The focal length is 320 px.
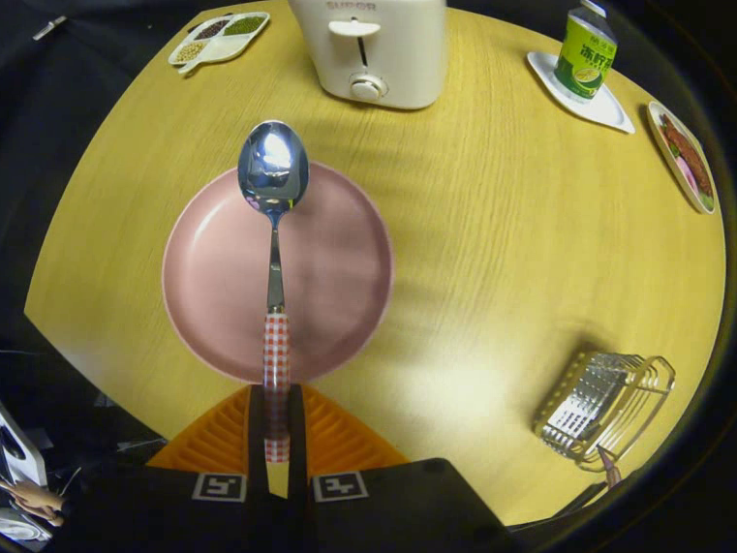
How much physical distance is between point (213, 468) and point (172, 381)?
0.235 metres

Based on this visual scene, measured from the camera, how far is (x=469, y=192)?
26.7 centimetres

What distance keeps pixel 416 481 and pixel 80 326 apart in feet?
1.336

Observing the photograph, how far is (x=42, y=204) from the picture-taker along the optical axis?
0.473 metres

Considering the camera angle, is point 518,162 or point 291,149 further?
point 518,162

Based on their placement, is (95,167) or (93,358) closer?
(93,358)

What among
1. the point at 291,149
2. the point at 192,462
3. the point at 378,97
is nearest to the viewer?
the point at 192,462

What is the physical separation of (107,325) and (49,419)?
66.4 cm

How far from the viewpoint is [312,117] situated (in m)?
0.294

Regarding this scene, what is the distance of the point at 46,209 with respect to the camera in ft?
1.619

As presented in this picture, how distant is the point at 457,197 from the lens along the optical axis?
26.7cm

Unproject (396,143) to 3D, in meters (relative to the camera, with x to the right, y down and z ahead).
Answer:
(0.034, -0.143, 0.280)

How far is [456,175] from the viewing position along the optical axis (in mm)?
271

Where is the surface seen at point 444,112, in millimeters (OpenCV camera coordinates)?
(91, -188, 283)

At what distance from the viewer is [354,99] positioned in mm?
278

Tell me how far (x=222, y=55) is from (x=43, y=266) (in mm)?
465

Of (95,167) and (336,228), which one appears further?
(95,167)

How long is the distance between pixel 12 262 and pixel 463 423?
101.2cm

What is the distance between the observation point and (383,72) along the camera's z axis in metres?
0.223

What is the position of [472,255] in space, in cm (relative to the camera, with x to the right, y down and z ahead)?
(8.8, -1.9, 25.6)

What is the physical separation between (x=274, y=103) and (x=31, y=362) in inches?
35.32

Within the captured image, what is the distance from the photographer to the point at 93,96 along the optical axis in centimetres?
48.5

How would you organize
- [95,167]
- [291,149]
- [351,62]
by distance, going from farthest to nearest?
[95,167], [351,62], [291,149]
